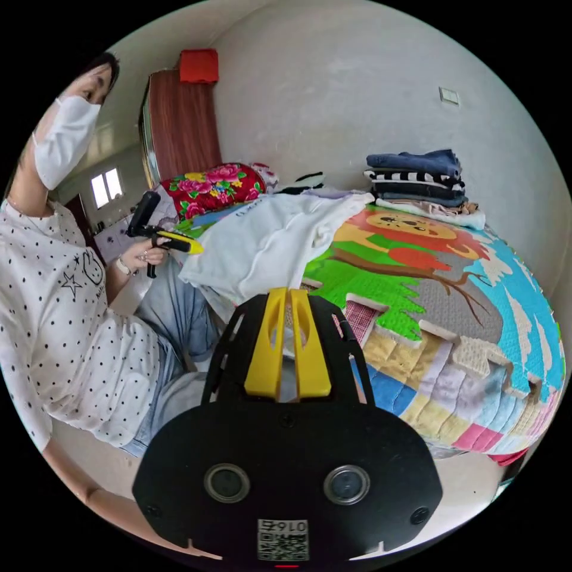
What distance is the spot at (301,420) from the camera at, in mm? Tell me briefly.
Close to 45 millimetres.
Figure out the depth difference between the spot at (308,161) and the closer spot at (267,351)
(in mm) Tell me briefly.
Around 1135 millimetres deeper.
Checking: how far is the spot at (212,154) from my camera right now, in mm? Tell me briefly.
Maybe 1599 millimetres.
